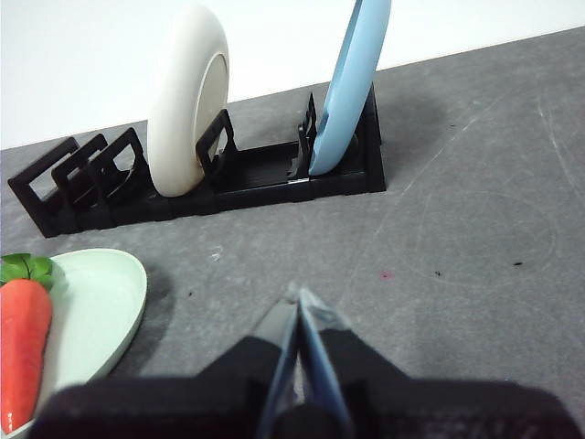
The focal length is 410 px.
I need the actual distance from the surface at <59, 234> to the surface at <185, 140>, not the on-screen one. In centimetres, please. Roughly 22 cm.
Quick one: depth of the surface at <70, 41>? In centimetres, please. Roughly 75 cm.
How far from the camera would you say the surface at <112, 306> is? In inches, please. Roughly 14 in.
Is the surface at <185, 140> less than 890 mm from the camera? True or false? True.
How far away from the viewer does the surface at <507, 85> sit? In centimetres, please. Roughly 54 cm.
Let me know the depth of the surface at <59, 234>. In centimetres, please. Roughly 49 cm.
